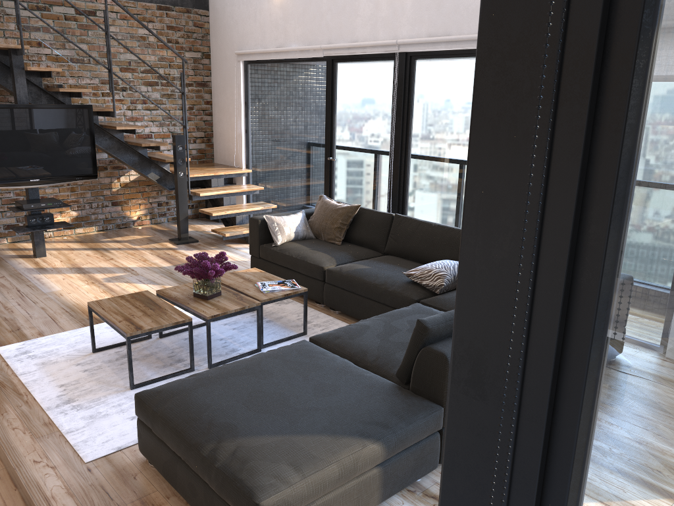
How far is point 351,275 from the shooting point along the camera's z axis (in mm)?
4442

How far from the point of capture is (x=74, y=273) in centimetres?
546

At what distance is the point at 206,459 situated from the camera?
7.23 feet

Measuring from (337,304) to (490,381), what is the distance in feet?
12.7

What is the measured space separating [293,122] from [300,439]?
4.95 meters

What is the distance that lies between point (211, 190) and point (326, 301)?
9.23ft

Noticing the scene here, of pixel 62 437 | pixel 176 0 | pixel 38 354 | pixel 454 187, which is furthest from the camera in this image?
pixel 176 0

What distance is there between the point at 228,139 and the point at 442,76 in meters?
3.46

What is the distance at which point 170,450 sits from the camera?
2.45 metres

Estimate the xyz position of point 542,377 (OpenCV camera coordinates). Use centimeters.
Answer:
(23, 13, 65)

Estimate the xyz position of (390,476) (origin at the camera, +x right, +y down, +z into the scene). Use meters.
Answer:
(0.22, 0.89, 2.42)

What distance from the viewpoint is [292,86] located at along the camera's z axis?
656 cm

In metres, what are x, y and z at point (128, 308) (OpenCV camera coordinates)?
(-1.30, 0.29, 3.63)

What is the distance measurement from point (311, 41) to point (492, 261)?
5921 mm

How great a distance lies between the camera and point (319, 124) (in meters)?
6.33

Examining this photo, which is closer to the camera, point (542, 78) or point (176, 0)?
point (542, 78)

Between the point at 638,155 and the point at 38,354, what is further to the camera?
the point at 38,354

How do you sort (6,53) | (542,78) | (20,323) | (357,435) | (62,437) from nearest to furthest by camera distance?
1. (542,78)
2. (357,435)
3. (62,437)
4. (20,323)
5. (6,53)

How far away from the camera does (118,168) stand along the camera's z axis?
7097 mm

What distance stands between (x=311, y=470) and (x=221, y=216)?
4.86m

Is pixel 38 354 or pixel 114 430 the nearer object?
pixel 114 430

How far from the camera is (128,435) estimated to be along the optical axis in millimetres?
2910

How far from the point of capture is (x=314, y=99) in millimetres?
6314
